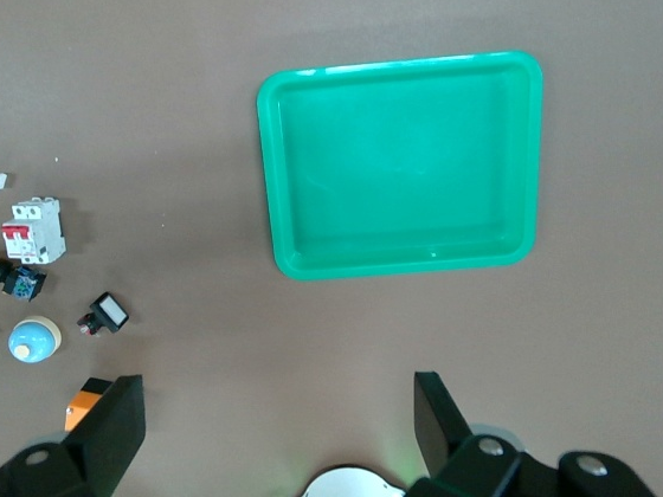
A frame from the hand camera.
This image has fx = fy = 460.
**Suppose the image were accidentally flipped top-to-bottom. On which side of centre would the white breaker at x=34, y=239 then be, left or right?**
left

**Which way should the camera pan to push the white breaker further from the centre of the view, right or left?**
right

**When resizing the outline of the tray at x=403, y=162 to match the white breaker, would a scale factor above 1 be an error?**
yes

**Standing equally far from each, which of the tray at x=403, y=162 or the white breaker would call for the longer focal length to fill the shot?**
the white breaker

